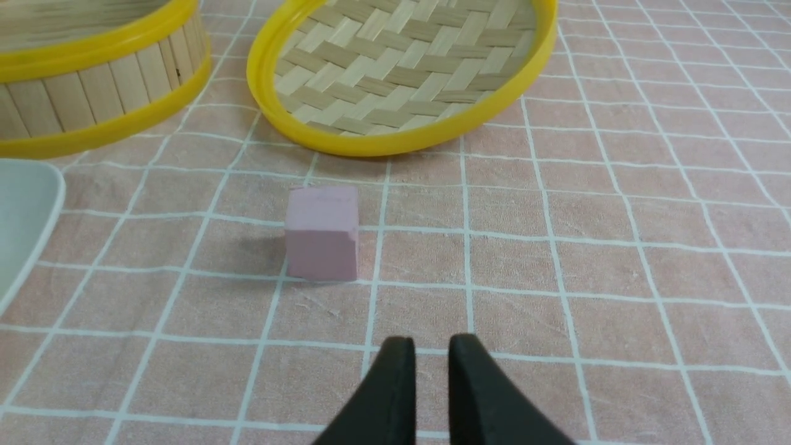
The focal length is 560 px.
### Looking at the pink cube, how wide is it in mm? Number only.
34

